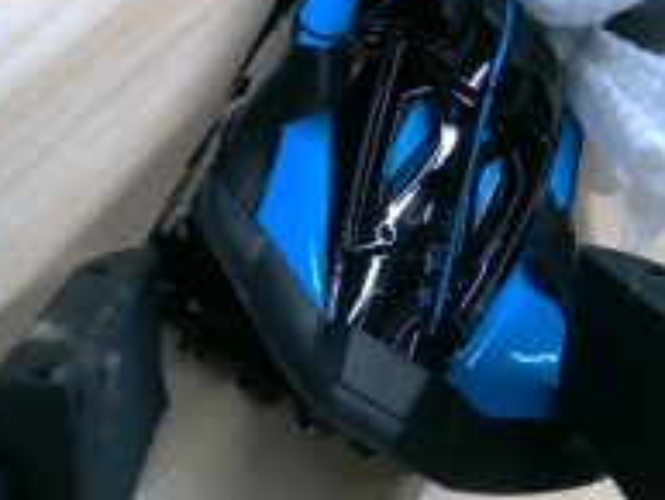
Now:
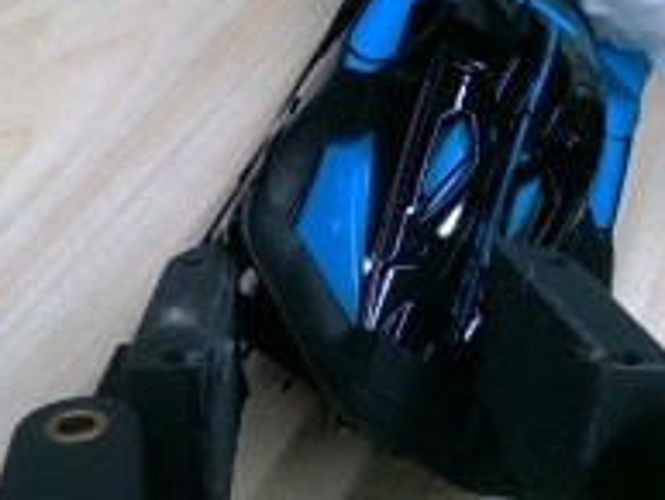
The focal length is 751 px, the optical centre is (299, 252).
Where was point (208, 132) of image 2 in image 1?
[205, 31]
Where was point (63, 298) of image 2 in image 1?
[32, 193]
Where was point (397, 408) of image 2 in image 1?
moved
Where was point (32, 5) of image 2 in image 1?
out of view
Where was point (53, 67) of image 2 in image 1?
out of view
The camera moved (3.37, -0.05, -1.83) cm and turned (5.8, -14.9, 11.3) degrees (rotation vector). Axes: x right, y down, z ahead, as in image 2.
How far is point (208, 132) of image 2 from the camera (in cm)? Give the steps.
Match in image 1: (205, 31)
Lens distortion: small
Corrected for the turn = (205, 31) rotated by (-5.8, 14.9, -11.3) degrees = (367, 115)
Shift in x = 367 - 208 = 159 px
Pixels from centre = 367 - 299 = 68 px
Depth = (focal length * move right - pixels from centre * move ahead) / shift = (751 * 3.37 - 68 * (-1.83)) / 159 = (2530.87 - (-124.44)) / 159 = 2655.31 / 159 = 16.7 cm
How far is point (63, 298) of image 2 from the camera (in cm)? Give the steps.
Match in image 1: (32, 193)
Lens distortion: small
Corrected for the turn = (32, 193) rotated by (-5.8, 14.9, -11.3) degrees = (238, 302)
Shift in x = 238 - 63 = 175 px
Pixels from centre = 238 - 299 = -61 px
Depth = (focal length * move right - pixels from centre * move ahead) / shift = (751 * 3.37 - (-61) * (-1.83)) / 175 = (2530.87 - 111.63) / 175 = 2419.24 / 175 = 13.8 cm
